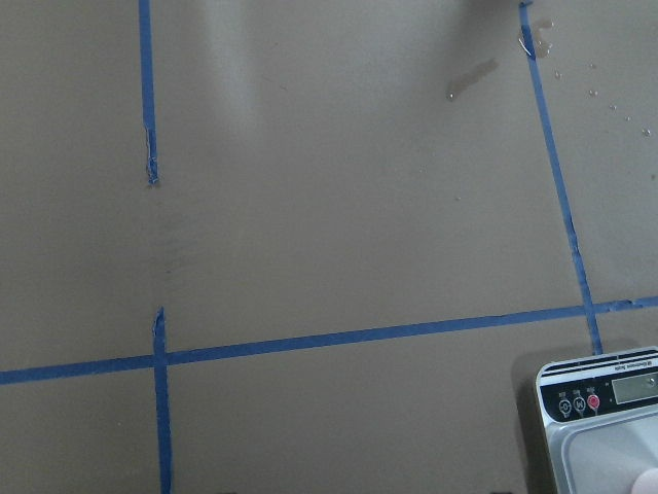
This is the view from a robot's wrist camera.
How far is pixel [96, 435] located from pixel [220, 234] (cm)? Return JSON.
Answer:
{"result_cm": 18.3}
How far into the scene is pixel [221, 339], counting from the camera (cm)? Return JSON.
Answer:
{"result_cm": 39.6}
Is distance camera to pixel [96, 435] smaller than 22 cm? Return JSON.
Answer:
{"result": false}
